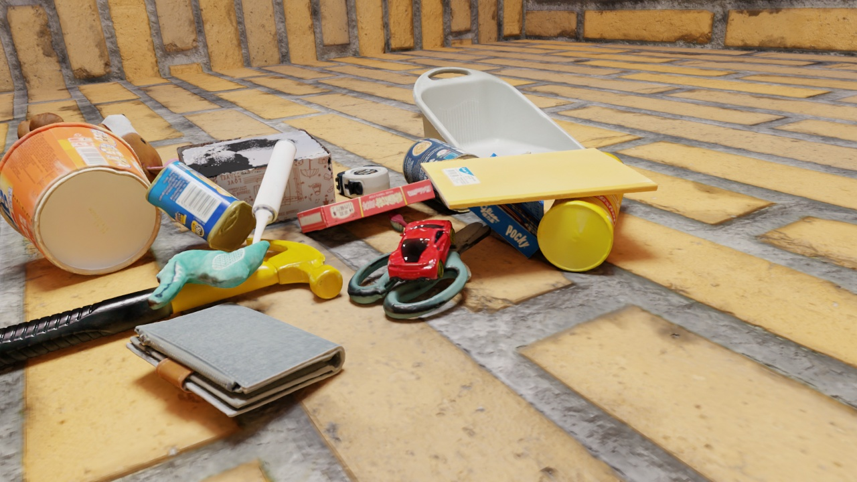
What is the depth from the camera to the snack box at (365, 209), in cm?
74.0
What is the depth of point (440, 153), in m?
0.766
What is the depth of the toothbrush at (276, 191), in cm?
64.6
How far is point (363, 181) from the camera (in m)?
0.843
